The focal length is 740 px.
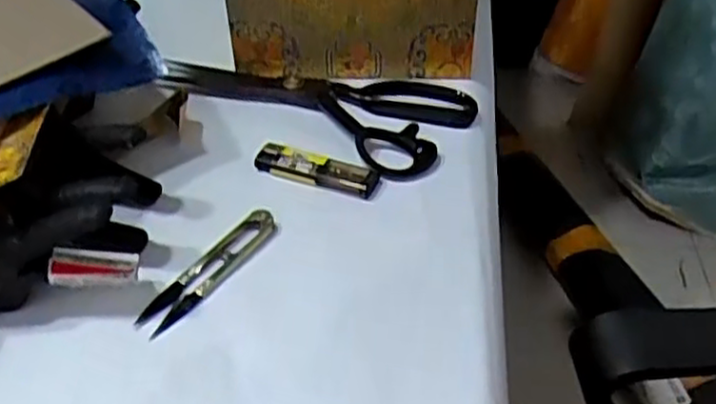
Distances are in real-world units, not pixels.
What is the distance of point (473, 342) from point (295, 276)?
0.11 meters

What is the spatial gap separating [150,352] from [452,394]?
0.16 metres

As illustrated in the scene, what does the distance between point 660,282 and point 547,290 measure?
0.23m

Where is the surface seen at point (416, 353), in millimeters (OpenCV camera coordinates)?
(31, 82, 399)

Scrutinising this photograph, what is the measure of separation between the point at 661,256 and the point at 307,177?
1.09 meters

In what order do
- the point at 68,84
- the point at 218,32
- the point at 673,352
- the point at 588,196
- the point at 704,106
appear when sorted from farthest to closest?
the point at 588,196
the point at 704,106
the point at 218,32
the point at 673,352
the point at 68,84

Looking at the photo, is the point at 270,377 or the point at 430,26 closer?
the point at 270,377

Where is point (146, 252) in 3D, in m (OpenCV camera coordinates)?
(-0.126, 0.030, 0.440)

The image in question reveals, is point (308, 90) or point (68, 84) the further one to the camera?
point (308, 90)

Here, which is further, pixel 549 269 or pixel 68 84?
pixel 549 269

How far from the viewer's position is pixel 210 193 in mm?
478

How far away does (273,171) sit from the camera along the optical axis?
494mm

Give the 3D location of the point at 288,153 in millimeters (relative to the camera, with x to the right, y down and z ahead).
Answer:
(-46, -32, 492)

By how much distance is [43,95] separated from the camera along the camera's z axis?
1.439ft

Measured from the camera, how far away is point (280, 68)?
0.56 meters

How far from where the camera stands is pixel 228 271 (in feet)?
1.39

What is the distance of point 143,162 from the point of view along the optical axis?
48.9cm

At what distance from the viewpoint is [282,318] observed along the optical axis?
0.41m

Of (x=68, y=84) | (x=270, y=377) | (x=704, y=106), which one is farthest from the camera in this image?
(x=704, y=106)

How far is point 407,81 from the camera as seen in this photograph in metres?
0.57

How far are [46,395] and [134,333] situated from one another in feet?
0.17

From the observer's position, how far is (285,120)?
543mm

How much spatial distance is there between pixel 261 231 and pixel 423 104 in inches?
6.39
